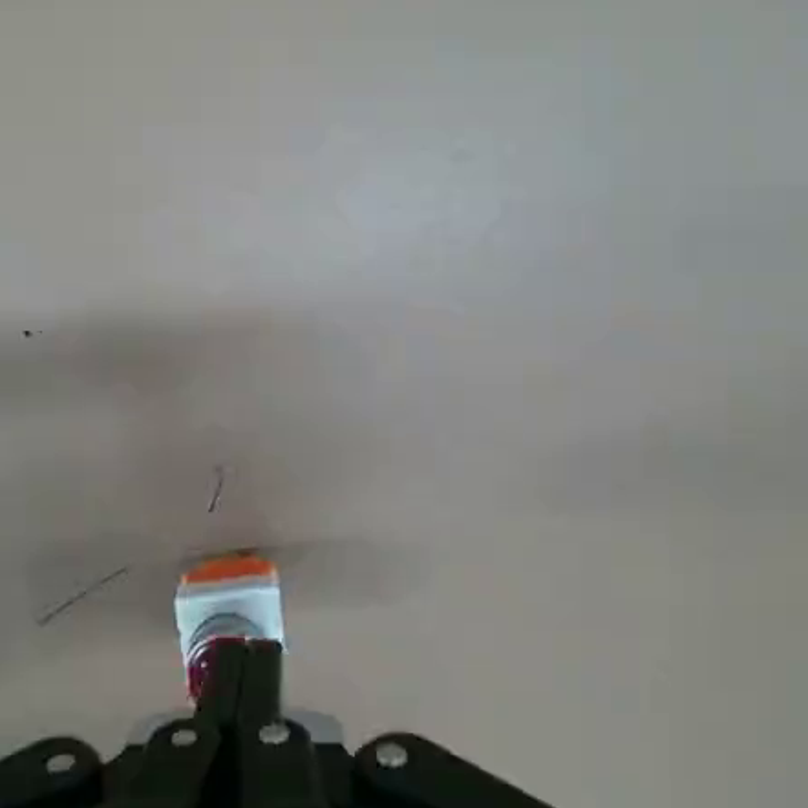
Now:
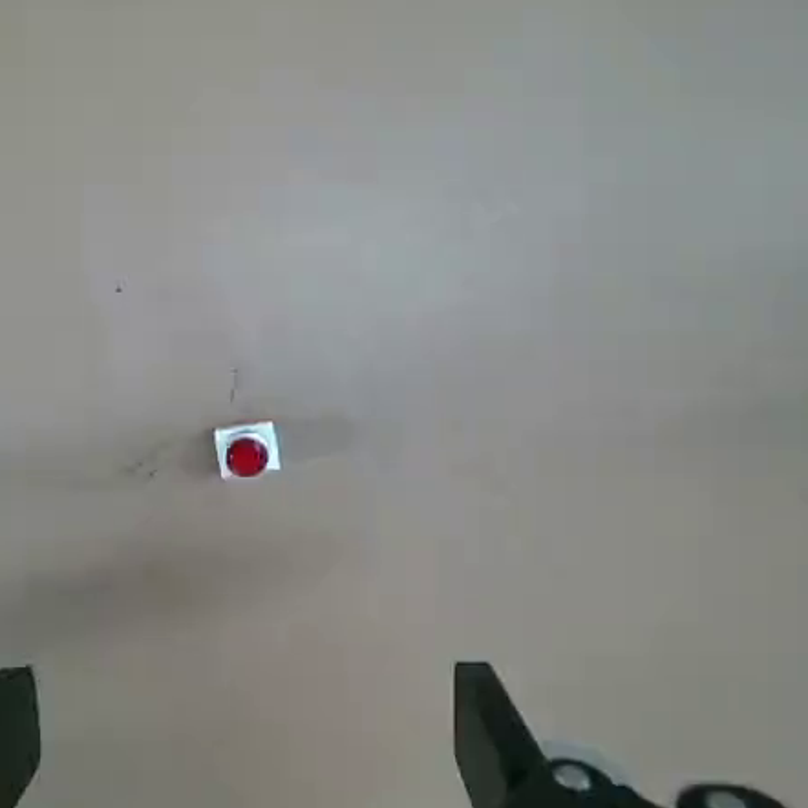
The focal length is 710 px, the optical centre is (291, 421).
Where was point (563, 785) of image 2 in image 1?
on the gripper
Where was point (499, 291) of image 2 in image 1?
[674, 371]
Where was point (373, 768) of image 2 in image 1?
out of view
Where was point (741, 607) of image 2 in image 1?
out of view
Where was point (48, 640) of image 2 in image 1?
out of view
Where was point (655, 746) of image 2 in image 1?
out of view
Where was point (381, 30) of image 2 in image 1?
out of view
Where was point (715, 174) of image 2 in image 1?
out of view
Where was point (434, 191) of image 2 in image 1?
[580, 193]
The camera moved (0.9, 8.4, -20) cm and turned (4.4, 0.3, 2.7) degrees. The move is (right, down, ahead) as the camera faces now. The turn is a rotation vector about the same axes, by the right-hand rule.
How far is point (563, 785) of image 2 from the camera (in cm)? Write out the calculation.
In image 1: it moves with the camera, so can't triangulate
Depth by eye ≈ 9.3 cm
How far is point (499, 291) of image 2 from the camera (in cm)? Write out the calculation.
In image 1: (674, 371)
Lens distortion: small
Corrected for the turn = (674, 371) rotated by (-4.4, -0.3, -2.7) degrees = (666, 408)
Parallax in x = 666 - 499 = 167 px
Pixels from centre = 666 - 291 = 375 px
Depth = (focal length · move right - pixels from centre · move ahead) / parallax = (710 · 0.9 - 375 · (-20)) / 167 = (639 - (-7500)) / 167 = 8139 / 167 = 48.7 cm
